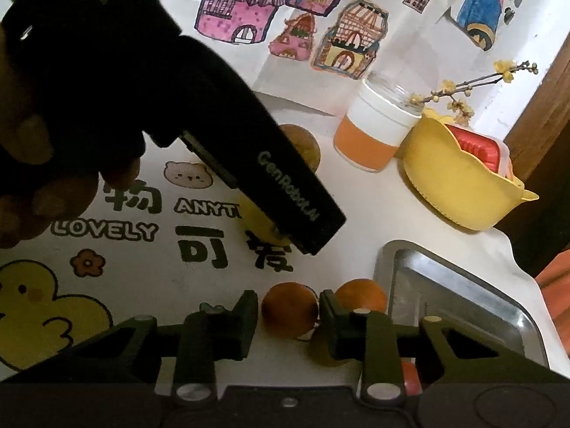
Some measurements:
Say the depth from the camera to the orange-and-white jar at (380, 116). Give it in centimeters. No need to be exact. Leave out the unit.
35

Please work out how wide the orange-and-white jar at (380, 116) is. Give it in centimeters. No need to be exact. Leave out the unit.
8

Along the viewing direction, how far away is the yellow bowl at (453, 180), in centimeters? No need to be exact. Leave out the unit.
35

